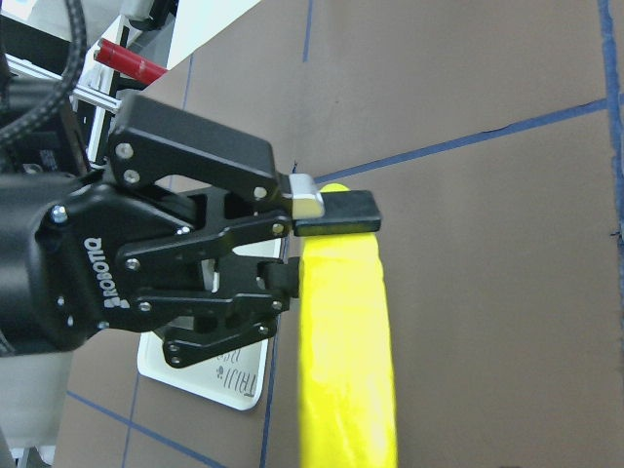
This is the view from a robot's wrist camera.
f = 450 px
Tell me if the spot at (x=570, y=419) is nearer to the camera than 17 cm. No.
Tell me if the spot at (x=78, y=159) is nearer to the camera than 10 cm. No.
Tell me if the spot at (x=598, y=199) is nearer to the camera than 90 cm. Yes.
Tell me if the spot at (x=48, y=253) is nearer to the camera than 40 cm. Yes.
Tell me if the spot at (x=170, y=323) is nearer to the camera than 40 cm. Yes.
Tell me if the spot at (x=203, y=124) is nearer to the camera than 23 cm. Yes.
